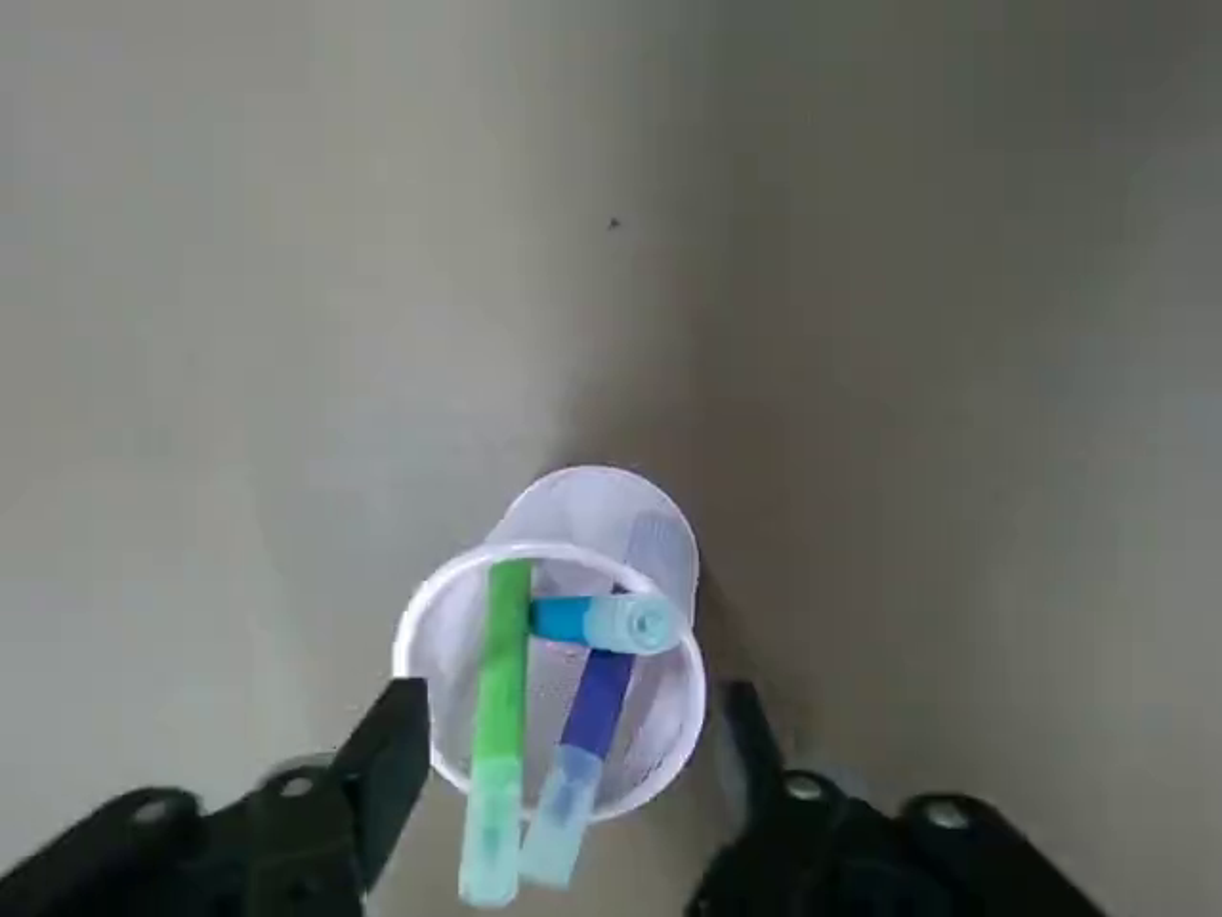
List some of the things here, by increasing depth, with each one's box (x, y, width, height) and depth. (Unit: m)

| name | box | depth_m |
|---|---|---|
| green marker | [460, 560, 71, 347] | 0.191 |
| light blue marker | [531, 594, 156, 61] | 0.193 |
| white plastic cup | [391, 466, 315, 355] | 0.219 |

